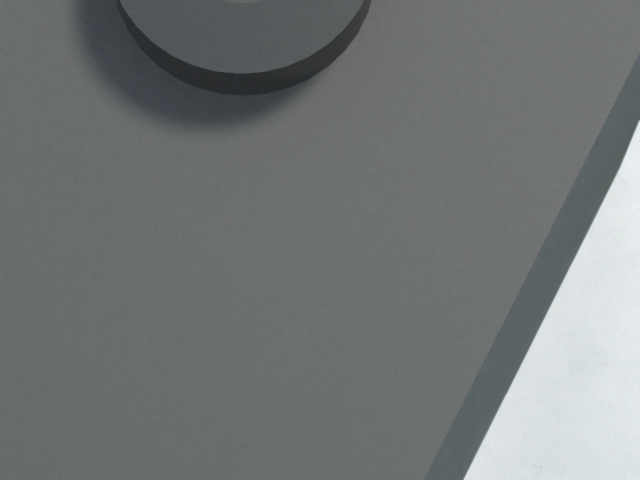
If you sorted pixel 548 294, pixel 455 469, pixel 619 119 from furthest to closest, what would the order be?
1. pixel 548 294
2. pixel 455 469
3. pixel 619 119

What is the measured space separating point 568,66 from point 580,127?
0.056ft

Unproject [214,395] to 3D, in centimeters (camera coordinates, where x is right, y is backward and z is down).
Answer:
(-2.7, -67.8, 4.0)

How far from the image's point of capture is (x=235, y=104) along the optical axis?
2.287 feet

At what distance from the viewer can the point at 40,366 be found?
2.231ft

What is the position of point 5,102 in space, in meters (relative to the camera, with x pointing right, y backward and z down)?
(-0.082, -0.697, -0.036)

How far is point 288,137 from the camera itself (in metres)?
0.695

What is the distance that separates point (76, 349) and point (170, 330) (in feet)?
0.080

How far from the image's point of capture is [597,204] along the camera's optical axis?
3.395 feet

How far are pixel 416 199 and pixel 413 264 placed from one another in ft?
0.057

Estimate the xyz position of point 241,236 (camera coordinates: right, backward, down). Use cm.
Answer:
(-2.0, -68.8, -0.1)

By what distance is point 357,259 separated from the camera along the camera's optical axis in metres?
0.687

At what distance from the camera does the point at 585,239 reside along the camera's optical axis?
3.605 feet

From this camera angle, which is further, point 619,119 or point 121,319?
point 619,119

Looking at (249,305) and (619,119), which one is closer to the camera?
(249,305)

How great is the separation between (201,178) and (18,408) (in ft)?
0.250

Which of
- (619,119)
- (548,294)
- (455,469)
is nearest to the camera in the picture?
(619,119)

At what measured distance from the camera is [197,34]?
68.2cm

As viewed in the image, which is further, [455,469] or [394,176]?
[455,469]

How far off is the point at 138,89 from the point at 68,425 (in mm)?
91

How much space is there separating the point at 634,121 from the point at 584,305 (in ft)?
0.445

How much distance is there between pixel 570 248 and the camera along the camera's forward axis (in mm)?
962

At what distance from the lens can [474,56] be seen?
0.700 m
